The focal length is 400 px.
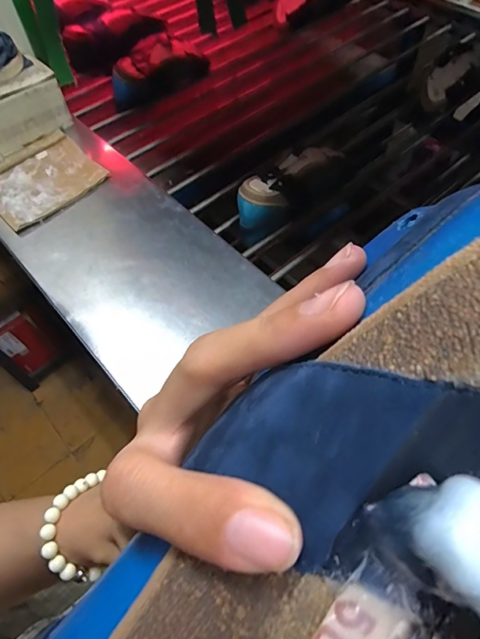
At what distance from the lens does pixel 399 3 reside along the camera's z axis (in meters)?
1.08

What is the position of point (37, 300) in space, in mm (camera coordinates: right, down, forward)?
(-550, -51, 1083)

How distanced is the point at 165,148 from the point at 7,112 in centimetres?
28.8

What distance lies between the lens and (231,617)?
8.1cm

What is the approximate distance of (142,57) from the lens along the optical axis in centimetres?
81.1

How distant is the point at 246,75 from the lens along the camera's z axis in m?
1.00

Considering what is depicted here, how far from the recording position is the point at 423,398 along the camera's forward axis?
71 millimetres

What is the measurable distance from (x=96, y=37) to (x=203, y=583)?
1.15 m

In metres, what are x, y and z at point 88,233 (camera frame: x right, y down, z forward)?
(-0.218, -0.124, 0.573)

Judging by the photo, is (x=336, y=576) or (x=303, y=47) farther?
(x=303, y=47)

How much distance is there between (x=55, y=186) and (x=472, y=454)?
2.287 feet

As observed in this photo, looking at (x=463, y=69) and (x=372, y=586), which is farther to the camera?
(x=463, y=69)

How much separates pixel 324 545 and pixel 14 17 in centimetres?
92.5

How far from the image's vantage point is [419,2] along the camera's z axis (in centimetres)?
107.1

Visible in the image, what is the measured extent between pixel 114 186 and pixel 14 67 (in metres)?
0.26

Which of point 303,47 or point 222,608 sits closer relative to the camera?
point 222,608

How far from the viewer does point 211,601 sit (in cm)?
8.3

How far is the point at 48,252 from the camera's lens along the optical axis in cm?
56.7

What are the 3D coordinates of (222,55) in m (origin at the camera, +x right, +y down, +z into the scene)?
(-0.043, -0.643, 0.970)

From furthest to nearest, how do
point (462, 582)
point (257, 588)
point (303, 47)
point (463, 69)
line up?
point (303, 47)
point (463, 69)
point (257, 588)
point (462, 582)

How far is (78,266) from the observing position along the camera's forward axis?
54.7cm

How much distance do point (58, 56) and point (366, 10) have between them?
0.82 metres

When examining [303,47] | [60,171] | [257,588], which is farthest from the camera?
[303,47]
